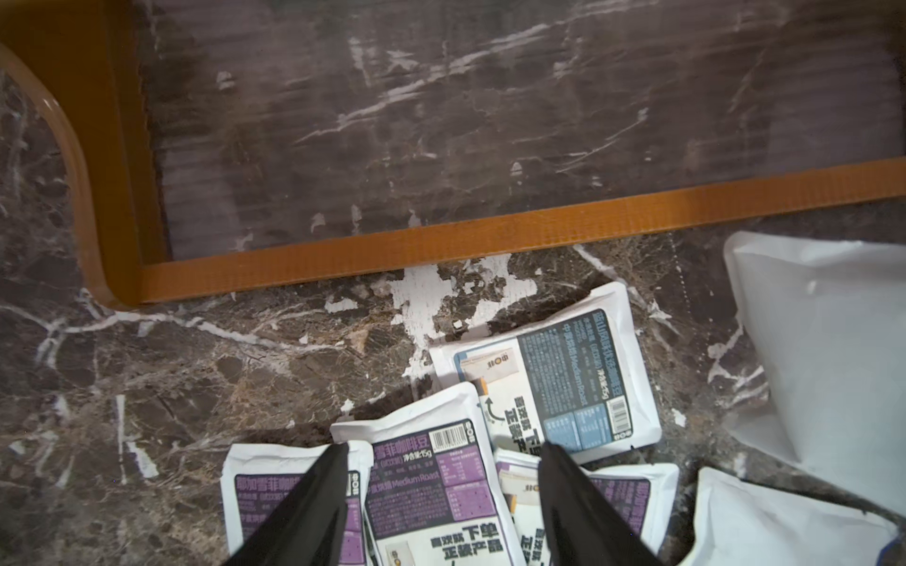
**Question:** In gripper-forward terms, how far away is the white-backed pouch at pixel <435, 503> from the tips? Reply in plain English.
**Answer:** Depth-wise, along the approach, the white-backed pouch at pixel <435, 503> lies in front of the fingers by 5.2 cm.

